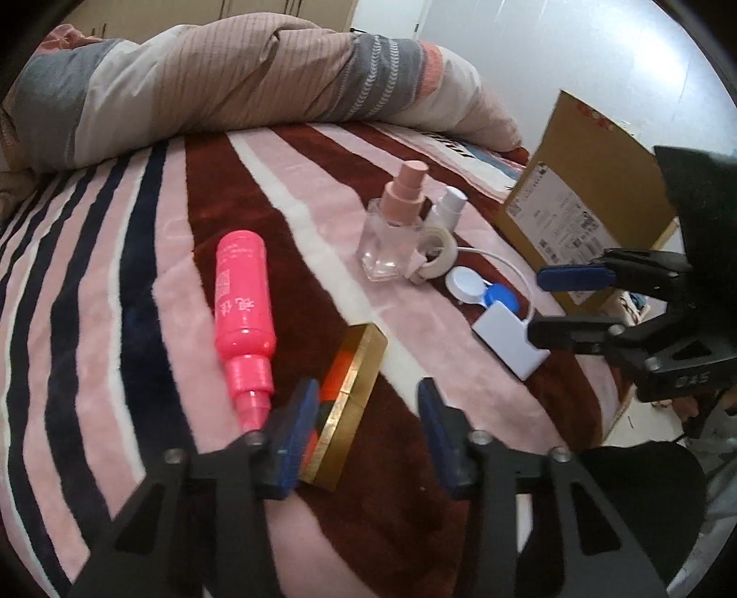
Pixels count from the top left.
Input: Compute the depth of the pink cap @ 397,217 in camera coordinates.
Output: Looks like 6.5 inches.
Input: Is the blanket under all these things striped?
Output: Yes, the blanket has stripes.
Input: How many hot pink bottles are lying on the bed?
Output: There is one hot pink bottle lying on the bed.
Input: which one is more distant the flat gold box @ 349,400 or the cardboard box @ 585,193
Output: I think the cardboard box.
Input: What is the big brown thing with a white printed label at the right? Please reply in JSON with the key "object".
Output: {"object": "cardboard box"}
Input: Estimate how far from the lens the pink bottle @ 242,294 is.
Output: Roughly 5.3 inches.
Input: Could you tell me how far apart the pink bottle @ 242,294 and the pink cap @ 397,217 really are?
Output: Approximately 3.9 inches.
